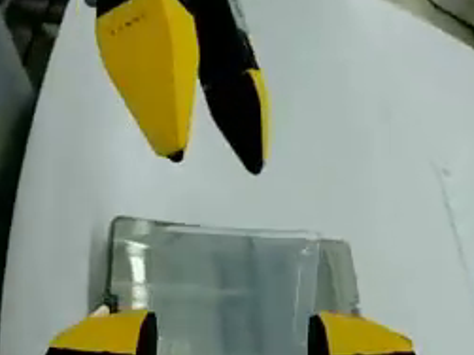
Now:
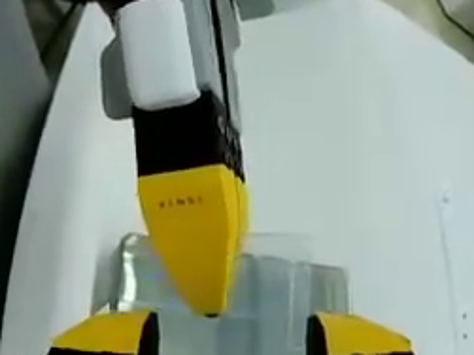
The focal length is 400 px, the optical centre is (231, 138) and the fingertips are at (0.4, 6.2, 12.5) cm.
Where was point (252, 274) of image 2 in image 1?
[249, 255]
